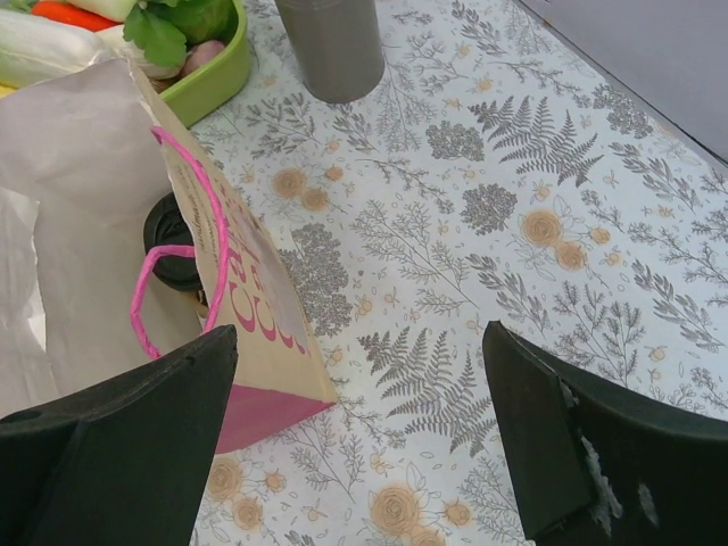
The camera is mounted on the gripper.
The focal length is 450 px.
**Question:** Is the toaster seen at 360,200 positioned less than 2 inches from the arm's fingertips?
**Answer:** Not found

